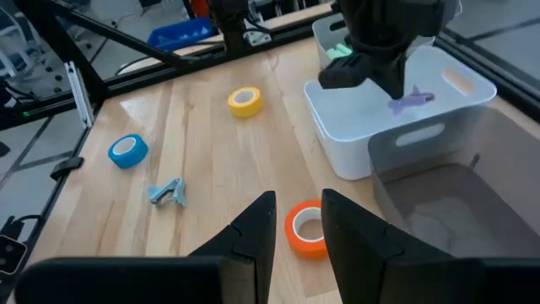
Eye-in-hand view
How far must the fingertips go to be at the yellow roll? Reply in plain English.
Measured from the fingertips, the yellow roll is 0.423 meters away.
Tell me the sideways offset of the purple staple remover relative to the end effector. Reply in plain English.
The off-center distance of the purple staple remover from the gripper centerline is 0.211 meters right.
